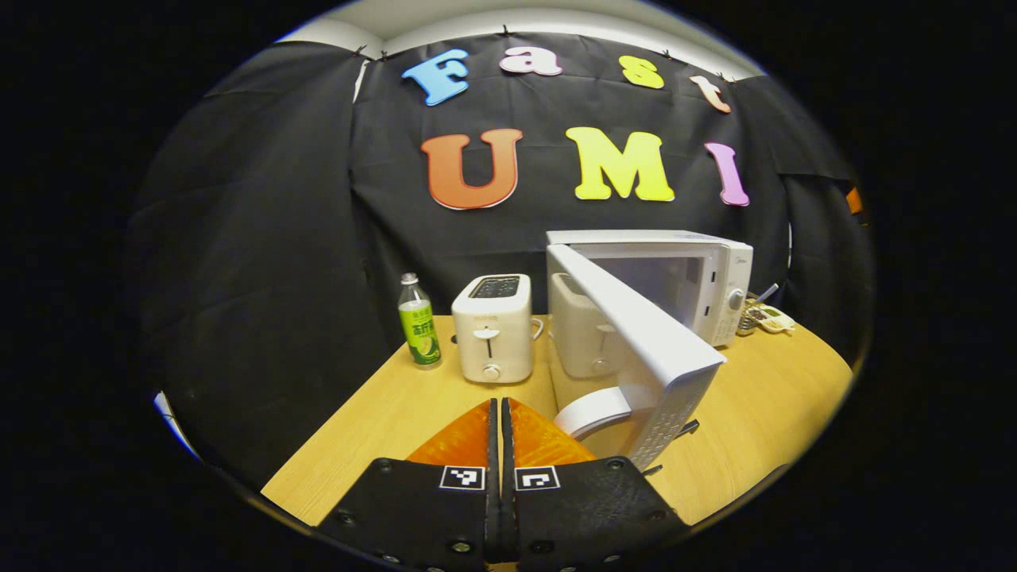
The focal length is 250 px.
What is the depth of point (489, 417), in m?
0.117
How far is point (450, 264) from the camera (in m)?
0.721
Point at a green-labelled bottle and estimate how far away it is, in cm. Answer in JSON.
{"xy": [419, 322], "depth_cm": 42.3}
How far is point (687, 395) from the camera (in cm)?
8.3
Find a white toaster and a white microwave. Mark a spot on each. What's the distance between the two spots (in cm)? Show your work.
White toaster: at (493, 325), depth ~ 36.5 cm
White microwave: at (698, 270), depth ~ 36.2 cm
Difference across the image ~ 37.8 cm
Depth difference = 36.5 - 36.2 = 0.3 cm
Total distance = sqrt(difference across the image**2 + depth difference**2) = sqrt(37.8**2 + 0.3**2) = 37.8 cm
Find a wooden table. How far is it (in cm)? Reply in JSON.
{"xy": [381, 420], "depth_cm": 29.7}
